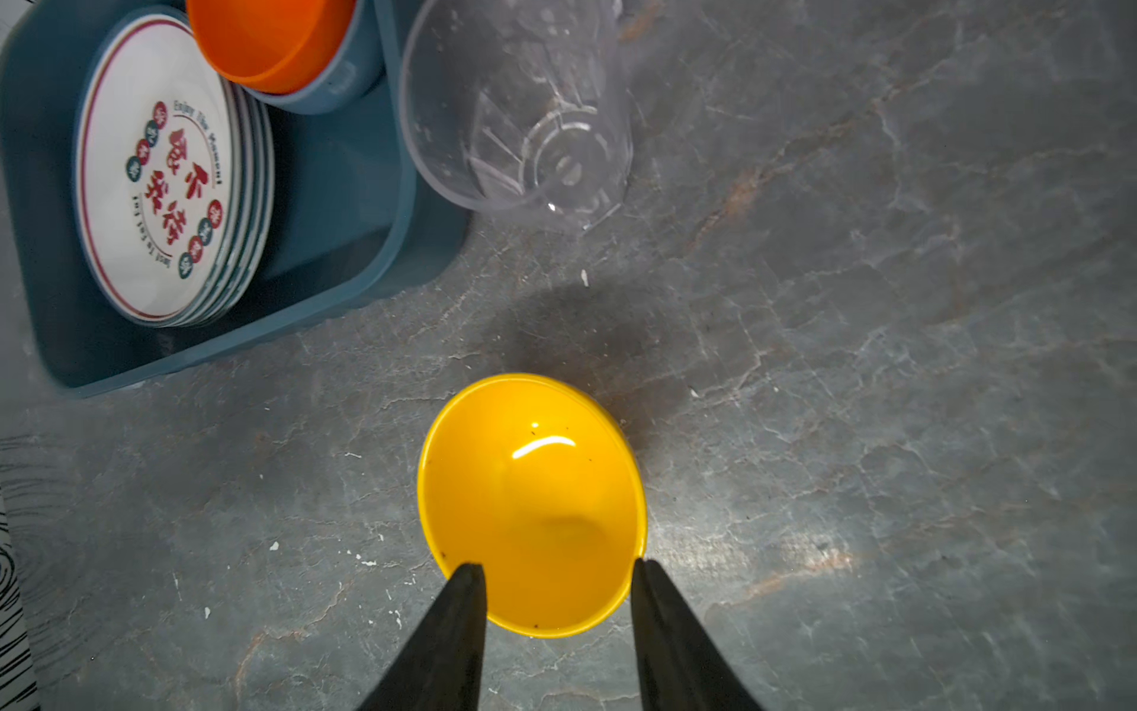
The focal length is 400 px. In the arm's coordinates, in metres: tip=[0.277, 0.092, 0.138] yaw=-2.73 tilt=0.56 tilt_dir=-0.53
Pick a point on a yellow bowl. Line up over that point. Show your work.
Yellow bowl: at (530, 490)
Spot straight below the gripper: (634, 445)
Error right in the image ≈ -0.052 m
Error up in the image ≈ -0.022 m
Image right, in the arm's axes = (cos(yaw), sin(yaw)) = (cos(-2.73), sin(-2.73)) = (-0.916, -0.400)
Image up, in the arm's axes = (-sin(yaw), cos(yaw)) = (0.400, -0.916)
Move = error right * image right + error up * image up = -0.052 * (-0.916, -0.400) + (-0.022) * (0.400, -0.916) = (0.039, 0.041) m
Goal = tip + move = (0.277, 0.092) + (0.039, 0.041) = (0.316, 0.133) m
Length of the move = sqrt(0.039^2 + 0.041^2) = 0.057 m
Lined up before the move (within 0.02 m)? 0.057 >= 0.02, so no
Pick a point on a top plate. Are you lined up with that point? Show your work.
Top plate: at (151, 129)
Spot straight below the gripper: (634, 445)
Error right in the image ≈ -0.355 m
Error up in the image ≈ 0.206 m
Image right, in the arm's axes = (cos(yaw), sin(yaw)) = (cos(-2.73), sin(-2.73)) = (-0.916, -0.400)
Image up, in the arm's axes = (-sin(yaw), cos(yaw)) = (0.400, -0.916)
Move = error right * image right + error up * image up = -0.355 * (-0.916, -0.400) + 0.206 * (0.400, -0.916) = (0.408, -0.047) m
Goal = tip + move = (0.277, 0.092) + (0.408, -0.047) = (0.685, 0.045) m
Length of the move = sqrt(0.408^2 + (-0.047)^2) = 0.411 m
Lined up (within 0.02 m)? 0.411 >= 0.02, so no
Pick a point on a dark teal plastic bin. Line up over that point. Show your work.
Dark teal plastic bin: at (365, 235)
Spot straight below the gripper: (634, 445)
Error right in the image ≈ -0.176 m
Error up in the image ≈ 0.121 m
Image right, in the arm's axes = (cos(yaw), sin(yaw)) = (cos(-2.73), sin(-2.73)) = (-0.916, -0.400)
Image up, in the arm's axes = (-sin(yaw), cos(yaw)) = (0.400, -0.916)
Move = error right * image right + error up * image up = -0.176 * (-0.916, -0.400) + 0.121 * (0.400, -0.916) = (0.210, -0.040) m
Goal = tip + move = (0.277, 0.092) + (0.210, -0.040) = (0.487, 0.052) m
Length of the move = sqrt(0.210^2 + (-0.040)^2) = 0.214 m
Lined up before the move (within 0.02 m)? 0.214 >= 0.02, so no
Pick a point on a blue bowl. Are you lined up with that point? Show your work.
Blue bowl: at (345, 80)
Spot straight below the gripper: (634, 445)
Error right in the image ≈ -0.152 m
Error up in the image ≈ 0.191 m
Image right, in the arm's axes = (cos(yaw), sin(yaw)) = (cos(-2.73), sin(-2.73)) = (-0.916, -0.400)
Image up, in the arm's axes = (-sin(yaw), cos(yaw)) = (0.400, -0.916)
Move = error right * image right + error up * image up = -0.152 * (-0.916, -0.400) + 0.191 * (0.400, -0.916) = (0.216, -0.114) m
Goal = tip + move = (0.277, 0.092) + (0.216, -0.114) = (0.493, -0.022) m
Length of the move = sqrt(0.216^2 + (-0.114)^2) = 0.244 m
Lined up (within 0.02 m)? 0.244 >= 0.02, so no
